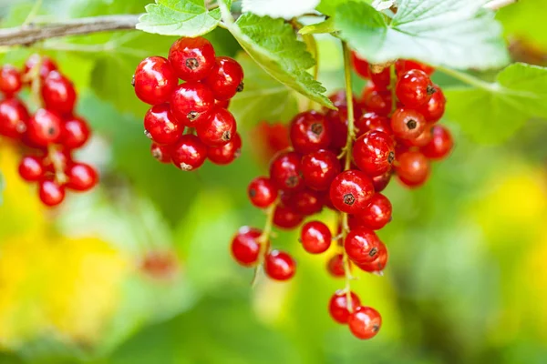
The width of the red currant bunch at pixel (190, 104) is 20mm.
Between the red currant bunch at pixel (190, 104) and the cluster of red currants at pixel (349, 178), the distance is 35mm.
